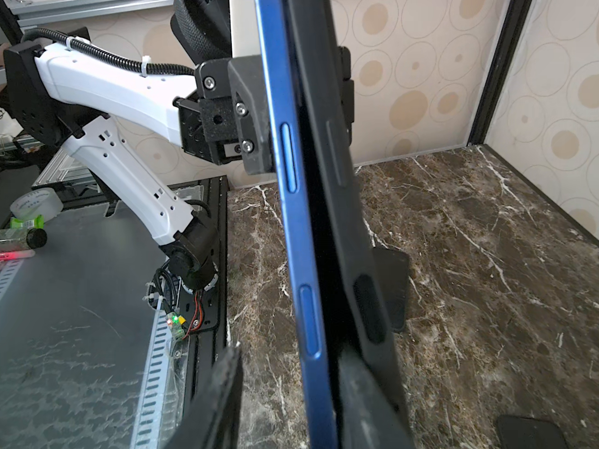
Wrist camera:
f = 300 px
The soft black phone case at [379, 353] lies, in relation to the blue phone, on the right side of it in the image.
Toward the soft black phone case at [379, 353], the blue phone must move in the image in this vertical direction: down.
